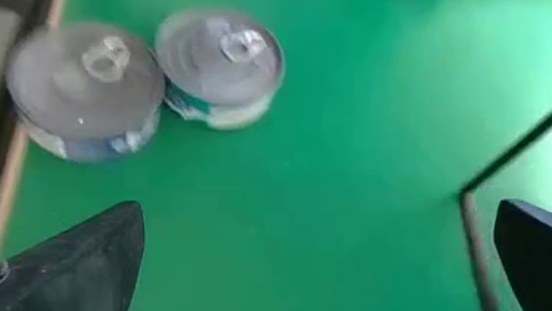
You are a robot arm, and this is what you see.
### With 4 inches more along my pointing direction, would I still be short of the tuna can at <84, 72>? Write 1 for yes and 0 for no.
1

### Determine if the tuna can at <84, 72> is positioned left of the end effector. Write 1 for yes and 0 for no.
1

